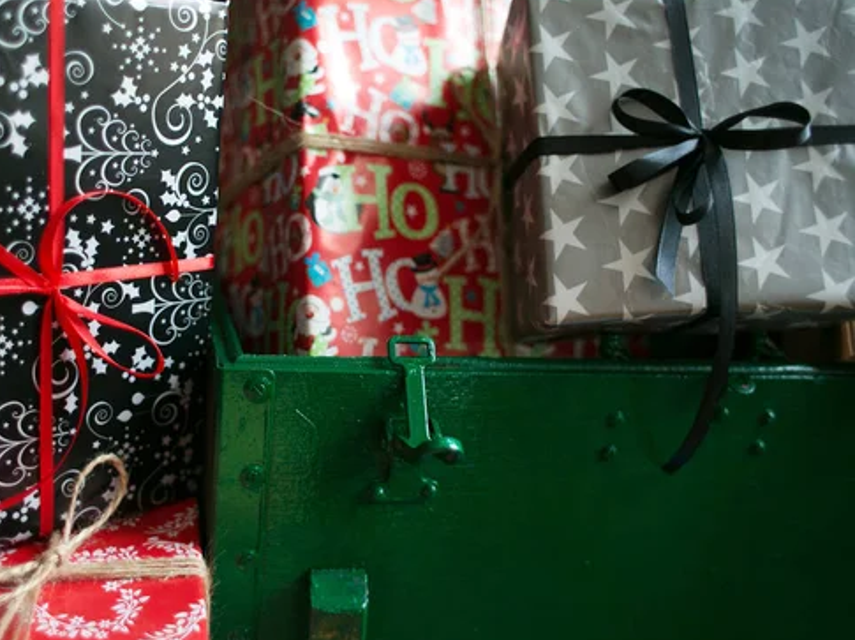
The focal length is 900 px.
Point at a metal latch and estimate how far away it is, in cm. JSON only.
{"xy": [413, 429], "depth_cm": 42.8}
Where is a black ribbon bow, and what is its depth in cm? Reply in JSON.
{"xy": [704, 212], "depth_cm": 45.7}
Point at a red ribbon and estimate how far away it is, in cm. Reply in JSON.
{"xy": [43, 277], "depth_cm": 41.1}
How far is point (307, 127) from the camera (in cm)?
51.7
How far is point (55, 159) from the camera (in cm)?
40.9
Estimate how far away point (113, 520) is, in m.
0.471
